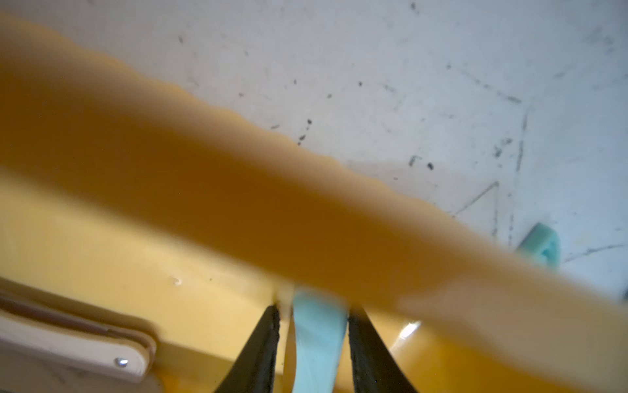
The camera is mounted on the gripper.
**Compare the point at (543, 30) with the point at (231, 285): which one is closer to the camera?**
point at (543, 30)

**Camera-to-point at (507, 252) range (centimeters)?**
9.1

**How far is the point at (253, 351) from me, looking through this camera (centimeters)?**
6.9

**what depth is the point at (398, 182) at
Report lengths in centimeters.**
8.0

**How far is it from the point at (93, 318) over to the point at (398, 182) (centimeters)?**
14.4

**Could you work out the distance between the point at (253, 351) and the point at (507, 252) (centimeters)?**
10.5

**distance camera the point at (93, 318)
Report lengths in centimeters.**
10.0

